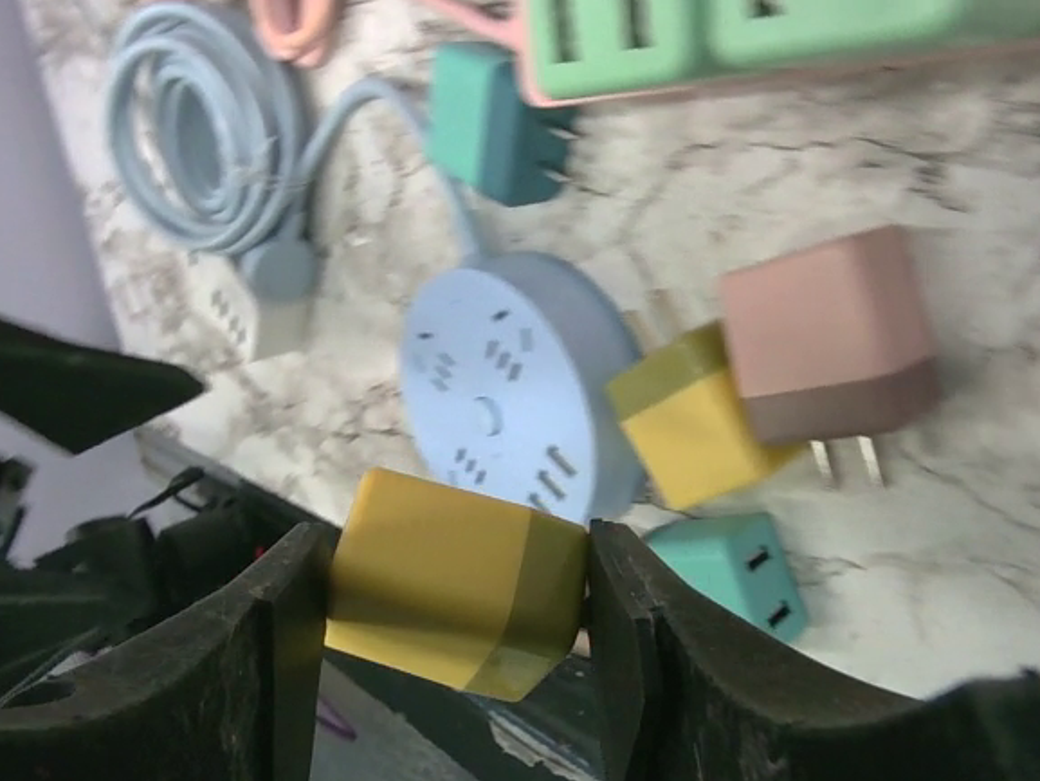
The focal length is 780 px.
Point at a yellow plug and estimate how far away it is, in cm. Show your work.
Position in the image: (458, 567)
Edges: (432, 678), (483, 496)
Size in pixels = √((483 - 432)² + (678 - 496)²) = 189 px
True size ≈ 3.4 cm
Distance from the camera = focal length · true size / size in pixels = 780 · 3.4 / 189 = 14.0 cm
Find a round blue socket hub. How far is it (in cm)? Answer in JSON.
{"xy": [518, 349], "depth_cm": 25.9}
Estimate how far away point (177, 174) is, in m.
0.401
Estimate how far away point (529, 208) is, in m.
0.276
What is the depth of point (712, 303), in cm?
23.0
